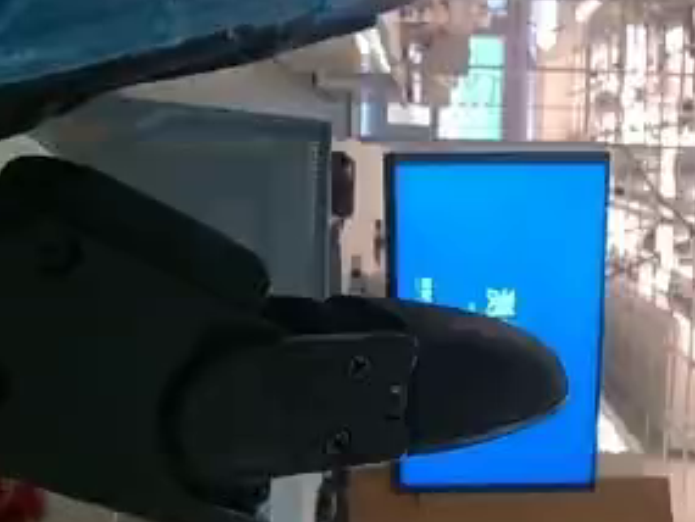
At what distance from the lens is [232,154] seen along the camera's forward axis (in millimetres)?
1174

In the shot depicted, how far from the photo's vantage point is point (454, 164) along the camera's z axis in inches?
59.13

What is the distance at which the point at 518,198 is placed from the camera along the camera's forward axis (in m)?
1.494

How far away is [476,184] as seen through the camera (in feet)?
4.921

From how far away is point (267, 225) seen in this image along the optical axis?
3.834 ft

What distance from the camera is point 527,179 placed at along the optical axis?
1.490 meters
